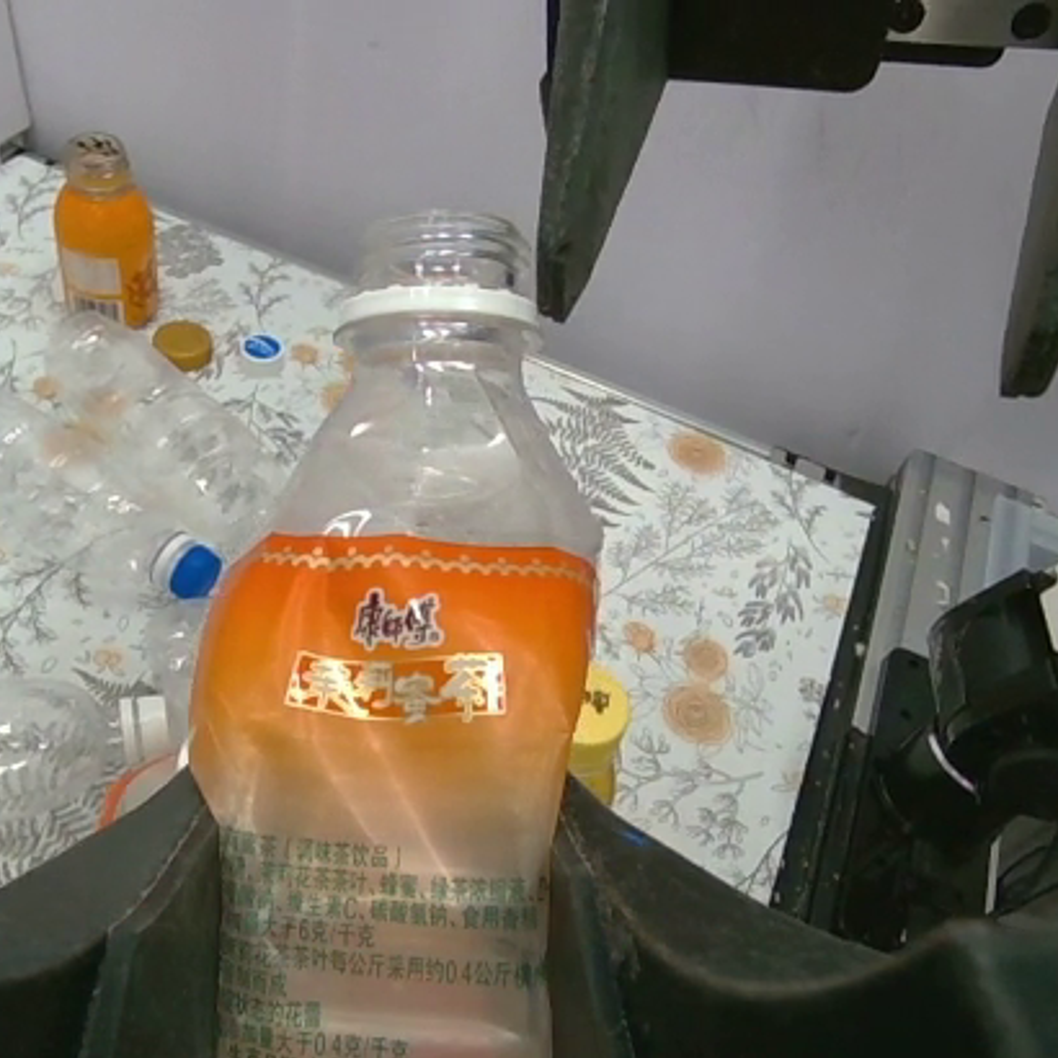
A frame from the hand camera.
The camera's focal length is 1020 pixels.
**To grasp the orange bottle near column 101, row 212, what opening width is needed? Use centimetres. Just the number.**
5.9

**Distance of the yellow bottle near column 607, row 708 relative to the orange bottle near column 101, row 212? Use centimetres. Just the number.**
50.1

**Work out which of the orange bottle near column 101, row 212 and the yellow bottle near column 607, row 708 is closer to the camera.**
yellow bottle

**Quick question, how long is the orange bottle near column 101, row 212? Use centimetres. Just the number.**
10.9

